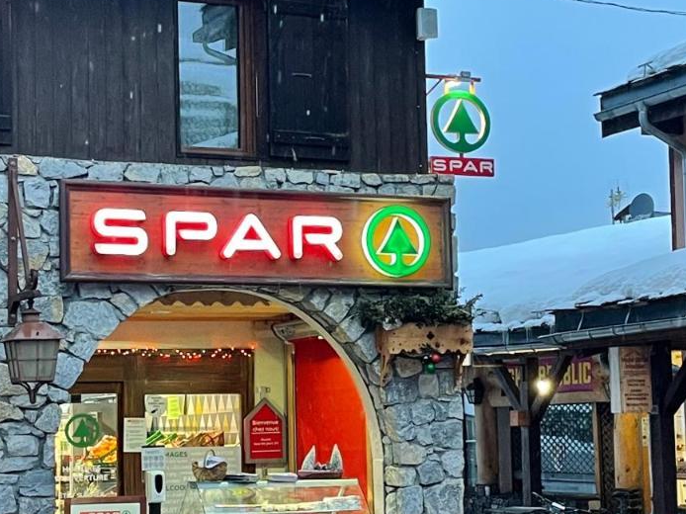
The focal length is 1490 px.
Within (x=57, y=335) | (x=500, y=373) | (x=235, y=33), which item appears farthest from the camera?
(x=500, y=373)

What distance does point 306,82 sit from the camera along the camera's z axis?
1257 cm

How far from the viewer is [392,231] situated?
12601mm

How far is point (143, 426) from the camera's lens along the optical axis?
580 inches

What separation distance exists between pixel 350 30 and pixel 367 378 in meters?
2.99

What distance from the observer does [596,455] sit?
23263 mm

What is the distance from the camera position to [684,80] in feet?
62.2

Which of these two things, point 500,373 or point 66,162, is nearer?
point 66,162

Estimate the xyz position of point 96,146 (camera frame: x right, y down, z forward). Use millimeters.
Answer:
(-1960, -876, 11775)

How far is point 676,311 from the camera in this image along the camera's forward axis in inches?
610

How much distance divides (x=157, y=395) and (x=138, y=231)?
3.58 meters

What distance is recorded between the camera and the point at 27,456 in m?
11.2

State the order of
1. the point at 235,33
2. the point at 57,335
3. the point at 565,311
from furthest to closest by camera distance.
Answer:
the point at 565,311 → the point at 235,33 → the point at 57,335

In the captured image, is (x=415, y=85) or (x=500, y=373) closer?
(x=415, y=85)

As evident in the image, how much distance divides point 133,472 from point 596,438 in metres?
10.5

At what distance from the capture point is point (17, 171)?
444 inches

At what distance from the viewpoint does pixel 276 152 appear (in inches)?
487

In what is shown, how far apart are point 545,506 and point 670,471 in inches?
207

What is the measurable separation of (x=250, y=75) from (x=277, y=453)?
13.9ft

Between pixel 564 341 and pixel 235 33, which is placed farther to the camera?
pixel 564 341

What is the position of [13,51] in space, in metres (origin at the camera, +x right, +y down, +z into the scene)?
(-2.56, -1.59, 11.51)

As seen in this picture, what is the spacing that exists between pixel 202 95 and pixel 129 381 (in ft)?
12.0

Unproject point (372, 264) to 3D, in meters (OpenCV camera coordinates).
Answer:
(0.25, 0.06, 12.51)
